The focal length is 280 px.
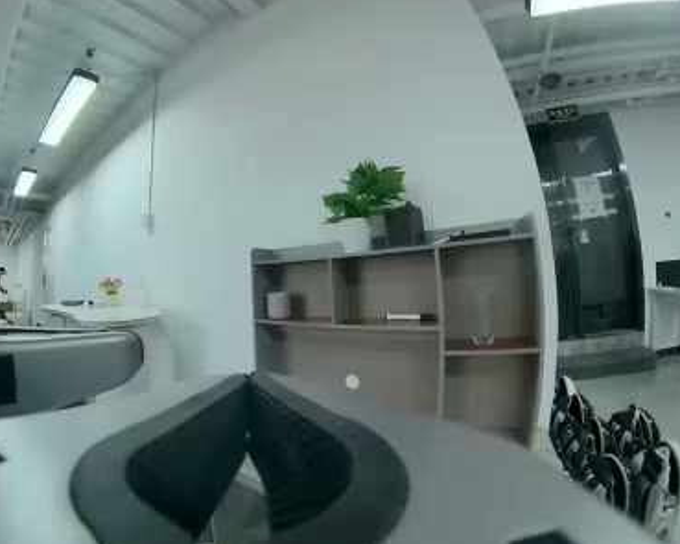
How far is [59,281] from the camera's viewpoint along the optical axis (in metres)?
2.49

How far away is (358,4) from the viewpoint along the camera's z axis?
918 millimetres

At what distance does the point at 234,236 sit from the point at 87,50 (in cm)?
192.1

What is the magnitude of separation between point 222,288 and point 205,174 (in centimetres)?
62.8

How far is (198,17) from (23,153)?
10.257ft

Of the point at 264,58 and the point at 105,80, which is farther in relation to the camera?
the point at 105,80

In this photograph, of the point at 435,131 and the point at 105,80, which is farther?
the point at 105,80

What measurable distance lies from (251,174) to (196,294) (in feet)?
2.26

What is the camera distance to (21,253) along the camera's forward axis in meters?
2.65

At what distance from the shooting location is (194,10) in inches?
45.32

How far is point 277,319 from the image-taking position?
37.80 inches

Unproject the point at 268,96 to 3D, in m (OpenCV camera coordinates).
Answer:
(-0.297, -0.820, 1.114)

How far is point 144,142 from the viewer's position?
5.161 ft

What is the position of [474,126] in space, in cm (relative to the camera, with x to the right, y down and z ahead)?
(44.4, -43.4, 81.0)

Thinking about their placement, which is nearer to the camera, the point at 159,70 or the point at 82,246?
the point at 159,70

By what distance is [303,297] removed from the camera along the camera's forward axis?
3.471ft

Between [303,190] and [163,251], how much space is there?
1.02 meters

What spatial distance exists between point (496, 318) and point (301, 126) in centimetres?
97.6

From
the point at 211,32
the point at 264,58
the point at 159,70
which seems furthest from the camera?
the point at 159,70

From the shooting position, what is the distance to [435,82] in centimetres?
84.2

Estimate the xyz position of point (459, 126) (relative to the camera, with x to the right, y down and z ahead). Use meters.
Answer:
(0.403, -0.443, 0.827)

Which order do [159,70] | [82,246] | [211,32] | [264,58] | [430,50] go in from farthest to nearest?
[82,246] > [159,70] > [211,32] > [264,58] > [430,50]

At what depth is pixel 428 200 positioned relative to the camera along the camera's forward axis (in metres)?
0.88
